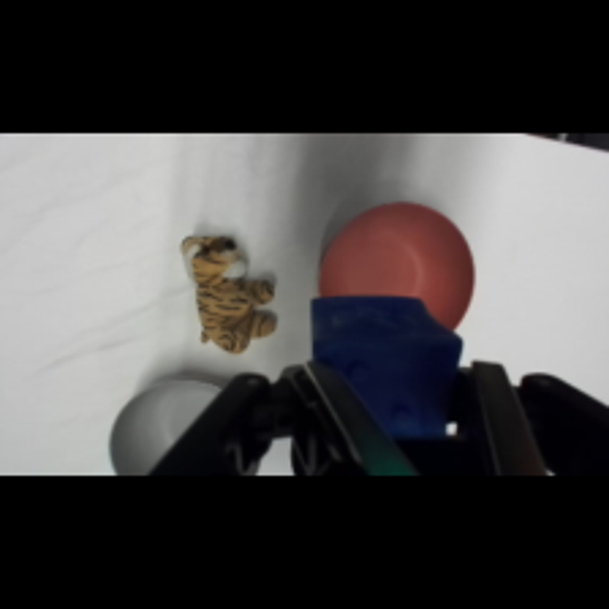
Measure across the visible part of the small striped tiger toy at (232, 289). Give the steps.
True size ≈ 12.4 cm
Edge pixels: (221, 239), (245, 348)
Size in the image = sqrt((245 - 221)^2 + (348 - 239)^2) = 112 px
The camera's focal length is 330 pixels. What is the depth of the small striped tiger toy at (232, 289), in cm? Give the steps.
Depth = focal length * true size / size in the image = 330 * 12.4 / 112 = 36.5 cm
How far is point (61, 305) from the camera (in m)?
0.407
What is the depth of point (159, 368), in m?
0.430
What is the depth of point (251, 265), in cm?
41.2
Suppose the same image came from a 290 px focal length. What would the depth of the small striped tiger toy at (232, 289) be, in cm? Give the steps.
Depth = focal length * true size / size in the image = 290 * 12.4 / 112 = 32.1 cm
